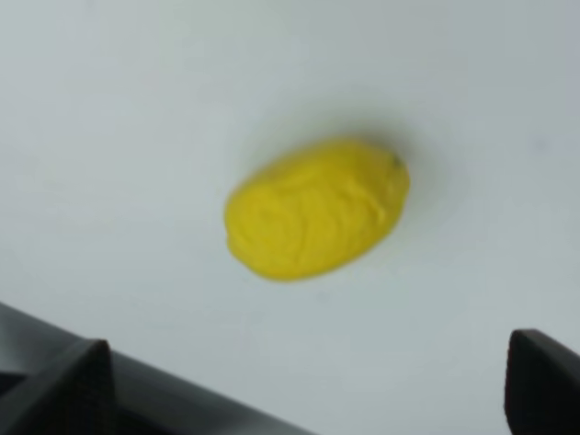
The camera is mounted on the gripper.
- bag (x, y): bag not visible
- pixel of the lemon: 316,210
- camera-to-point at 29,222 distance: 29.5 centimetres
